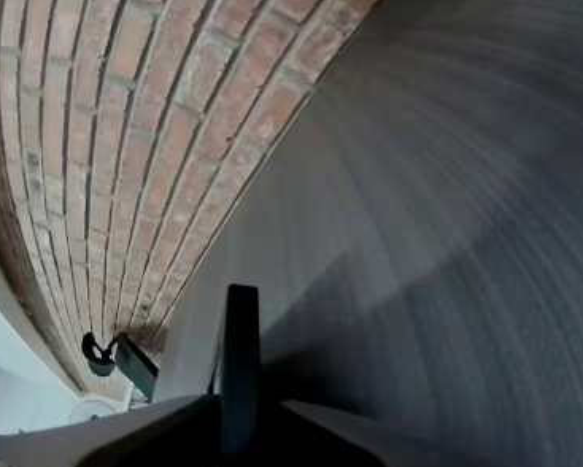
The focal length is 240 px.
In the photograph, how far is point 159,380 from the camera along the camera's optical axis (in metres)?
0.456

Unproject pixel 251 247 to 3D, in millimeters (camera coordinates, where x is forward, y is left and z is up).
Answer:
(297, 49, -16)

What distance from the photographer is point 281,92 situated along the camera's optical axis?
13.57 inches

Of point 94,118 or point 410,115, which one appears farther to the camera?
point 94,118

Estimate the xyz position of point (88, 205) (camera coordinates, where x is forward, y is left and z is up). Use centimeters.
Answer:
(42.4, 44.6, 8.1)

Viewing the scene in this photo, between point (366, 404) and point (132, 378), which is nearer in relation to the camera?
point (366, 404)

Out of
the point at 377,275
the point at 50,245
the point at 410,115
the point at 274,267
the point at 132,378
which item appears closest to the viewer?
the point at 377,275

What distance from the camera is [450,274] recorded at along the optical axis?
0.302 feet

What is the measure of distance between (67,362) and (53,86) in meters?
2.287

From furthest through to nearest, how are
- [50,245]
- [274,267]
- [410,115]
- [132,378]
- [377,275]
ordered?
1. [132,378]
2. [50,245]
3. [274,267]
4. [410,115]
5. [377,275]

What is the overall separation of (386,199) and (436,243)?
1.79 inches

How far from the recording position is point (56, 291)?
0.622m

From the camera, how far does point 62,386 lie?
1704 mm

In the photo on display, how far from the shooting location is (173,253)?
0.543 m

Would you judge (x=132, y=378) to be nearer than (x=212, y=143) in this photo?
No

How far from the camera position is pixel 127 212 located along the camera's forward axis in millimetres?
449

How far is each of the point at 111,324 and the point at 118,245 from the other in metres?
0.561

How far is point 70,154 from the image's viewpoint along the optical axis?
0.344 metres

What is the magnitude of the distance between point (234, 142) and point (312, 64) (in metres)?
0.167

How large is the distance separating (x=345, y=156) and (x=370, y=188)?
54 mm

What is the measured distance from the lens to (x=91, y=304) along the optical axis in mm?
684

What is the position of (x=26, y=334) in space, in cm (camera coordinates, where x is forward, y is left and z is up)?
(70.1, 135.7, -47.7)

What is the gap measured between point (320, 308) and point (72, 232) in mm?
659
